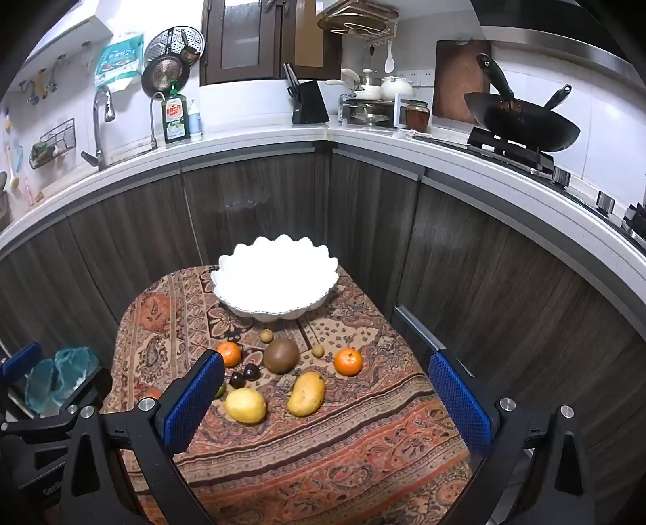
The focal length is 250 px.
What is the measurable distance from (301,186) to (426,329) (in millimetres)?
552

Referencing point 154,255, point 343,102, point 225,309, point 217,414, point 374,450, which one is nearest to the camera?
point 374,450

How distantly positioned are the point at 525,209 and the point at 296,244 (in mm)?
526

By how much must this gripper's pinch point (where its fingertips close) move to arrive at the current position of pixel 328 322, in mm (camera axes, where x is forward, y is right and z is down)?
(373, 4, 54)

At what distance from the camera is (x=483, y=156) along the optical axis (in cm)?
35.4

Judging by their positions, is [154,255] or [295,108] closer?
[154,255]

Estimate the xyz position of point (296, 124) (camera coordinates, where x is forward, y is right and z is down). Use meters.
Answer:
(1.014, -0.143, -0.726)

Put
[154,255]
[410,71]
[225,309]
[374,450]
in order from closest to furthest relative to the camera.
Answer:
[374,450]
[225,309]
[154,255]
[410,71]

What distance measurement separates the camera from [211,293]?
1.846 ft

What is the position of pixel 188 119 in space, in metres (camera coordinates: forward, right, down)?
(0.791, -0.592, -0.682)

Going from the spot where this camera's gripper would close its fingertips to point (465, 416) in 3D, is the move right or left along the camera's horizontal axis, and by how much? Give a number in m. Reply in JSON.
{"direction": "right", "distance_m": 0.050}

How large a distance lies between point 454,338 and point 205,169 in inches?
29.14

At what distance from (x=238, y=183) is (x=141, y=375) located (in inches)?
21.70

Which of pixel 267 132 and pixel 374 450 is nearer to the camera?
pixel 374 450

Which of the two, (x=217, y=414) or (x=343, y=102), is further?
(x=343, y=102)

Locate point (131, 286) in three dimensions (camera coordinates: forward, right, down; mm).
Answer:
(627, -632, 26)

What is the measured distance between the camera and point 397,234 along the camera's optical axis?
0.55 meters

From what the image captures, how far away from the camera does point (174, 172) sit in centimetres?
53.2

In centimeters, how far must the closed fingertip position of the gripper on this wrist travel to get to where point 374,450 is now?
26.4

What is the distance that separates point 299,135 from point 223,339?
0.57m

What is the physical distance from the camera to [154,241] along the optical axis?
60.4 cm

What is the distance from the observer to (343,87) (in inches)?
40.35

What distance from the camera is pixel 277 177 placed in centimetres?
68.9

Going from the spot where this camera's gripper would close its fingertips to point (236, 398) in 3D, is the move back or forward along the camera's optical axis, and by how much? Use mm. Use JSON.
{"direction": "forward", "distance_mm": 185}

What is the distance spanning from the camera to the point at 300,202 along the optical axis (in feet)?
2.55

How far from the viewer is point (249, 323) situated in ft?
1.63

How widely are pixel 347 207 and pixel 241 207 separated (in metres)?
0.31
